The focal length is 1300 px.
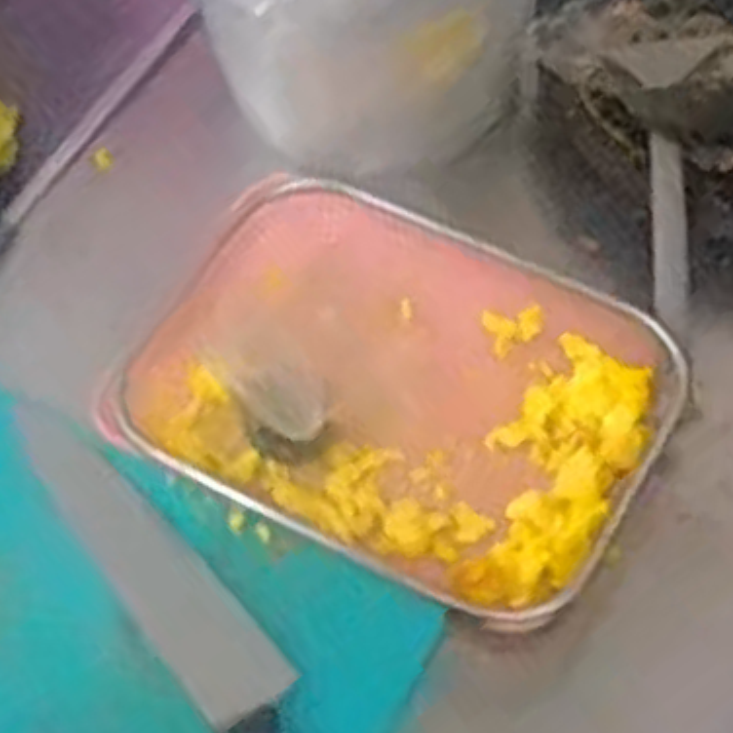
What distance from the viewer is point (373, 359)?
0.781 meters

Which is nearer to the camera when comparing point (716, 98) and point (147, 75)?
point (716, 98)

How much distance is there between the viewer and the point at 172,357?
772 millimetres

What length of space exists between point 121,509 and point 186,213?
0.201 meters

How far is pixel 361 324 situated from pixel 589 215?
6.30 inches

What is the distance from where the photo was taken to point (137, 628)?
2.320ft

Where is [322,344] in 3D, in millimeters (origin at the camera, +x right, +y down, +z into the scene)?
(-26, -13, 783)

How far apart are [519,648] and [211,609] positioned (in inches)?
6.67

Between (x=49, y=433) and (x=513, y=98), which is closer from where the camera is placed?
(x=49, y=433)

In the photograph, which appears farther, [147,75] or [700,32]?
[147,75]

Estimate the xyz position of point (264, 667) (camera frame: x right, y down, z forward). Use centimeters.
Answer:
(-5.5, 16.1, 68.7)

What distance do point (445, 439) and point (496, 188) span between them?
0.185 metres

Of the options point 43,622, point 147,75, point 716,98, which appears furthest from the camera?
point 147,75

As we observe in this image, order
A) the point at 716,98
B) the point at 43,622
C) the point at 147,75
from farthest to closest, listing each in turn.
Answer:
the point at 147,75
the point at 716,98
the point at 43,622

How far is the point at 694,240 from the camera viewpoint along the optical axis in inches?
30.97

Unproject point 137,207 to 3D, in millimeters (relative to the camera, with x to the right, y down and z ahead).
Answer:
(-146, -101, 847)

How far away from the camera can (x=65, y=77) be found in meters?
1.053

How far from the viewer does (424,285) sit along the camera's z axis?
79.6 cm

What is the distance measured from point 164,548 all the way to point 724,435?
0.329 meters

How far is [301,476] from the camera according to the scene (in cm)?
74.6

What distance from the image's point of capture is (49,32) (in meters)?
1.054

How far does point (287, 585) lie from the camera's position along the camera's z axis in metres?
0.712

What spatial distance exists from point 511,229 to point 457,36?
13.9 centimetres
